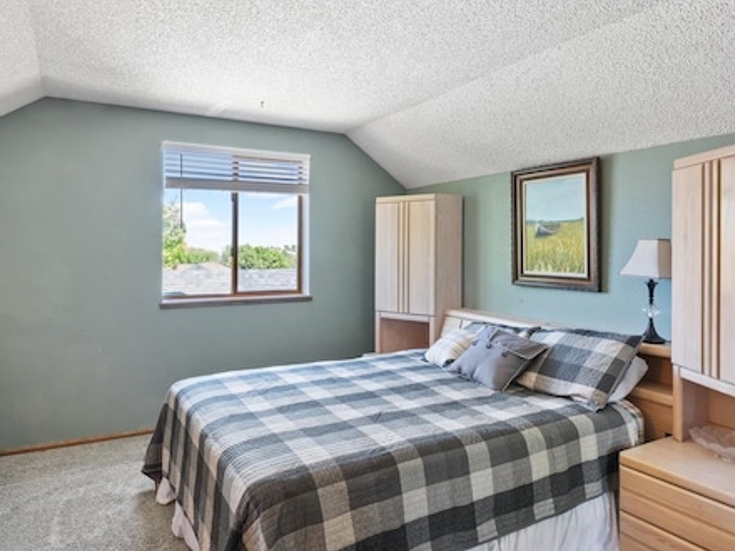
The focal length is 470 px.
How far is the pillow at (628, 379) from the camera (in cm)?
251.8
